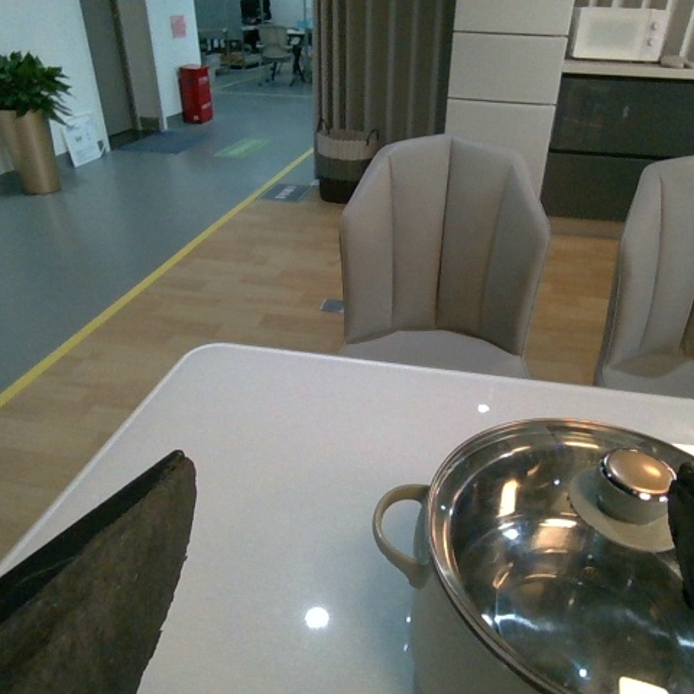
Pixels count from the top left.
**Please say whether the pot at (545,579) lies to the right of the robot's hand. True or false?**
true

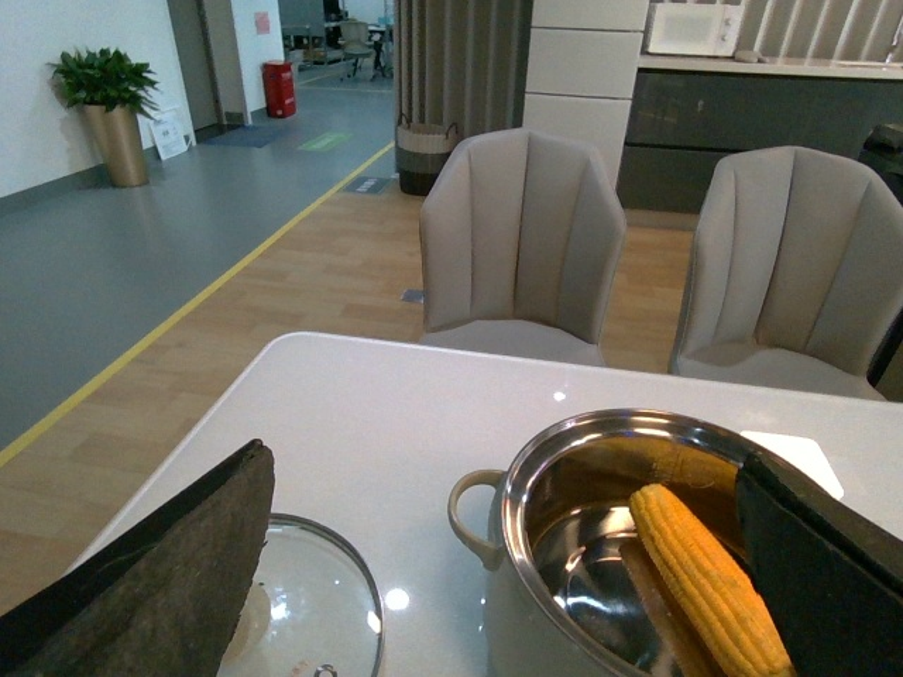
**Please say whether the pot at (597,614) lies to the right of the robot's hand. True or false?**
true

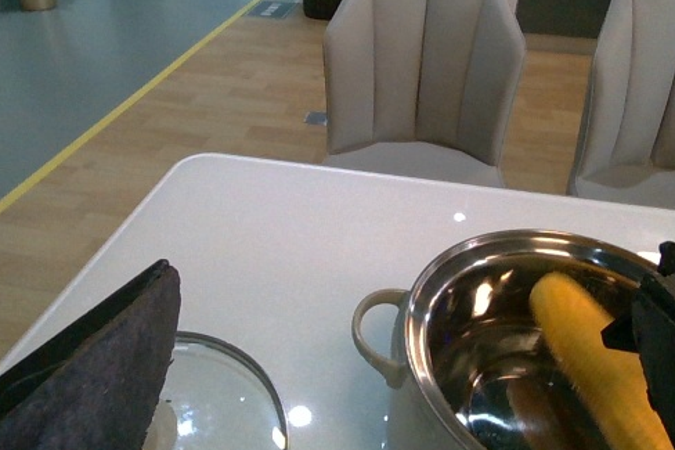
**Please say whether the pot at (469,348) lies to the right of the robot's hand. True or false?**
true

